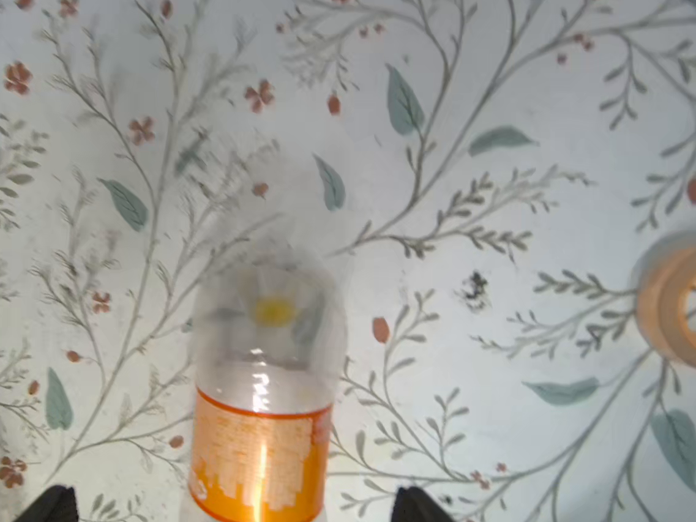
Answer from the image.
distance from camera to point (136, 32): 8 inches
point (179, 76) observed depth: 8 inches
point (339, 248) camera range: 8 inches
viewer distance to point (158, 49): 8 inches
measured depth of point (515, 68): 8 inches
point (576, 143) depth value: 8 inches
